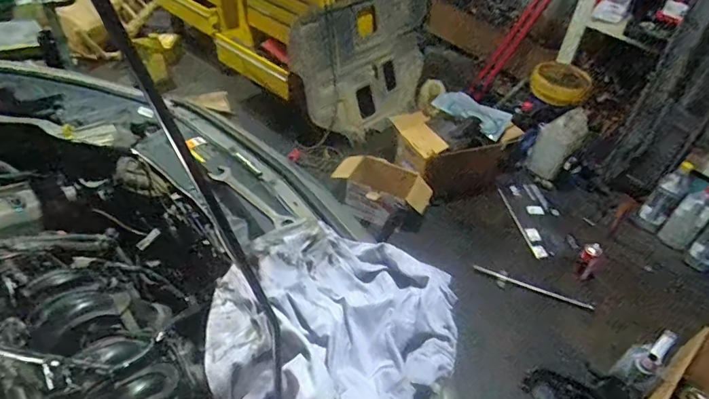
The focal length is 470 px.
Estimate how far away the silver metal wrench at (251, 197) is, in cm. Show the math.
Edge pixels: (217, 169), (289, 223)
Physical size across the line of sight ~ 16.6 cm
Size in pixels = sqrt((289 - 217)**2 + (223 - 169)**2) = 90 px
Distance = focal length * physical size / size in pixels = 470 * 16.6 / 90 = 86.7 cm
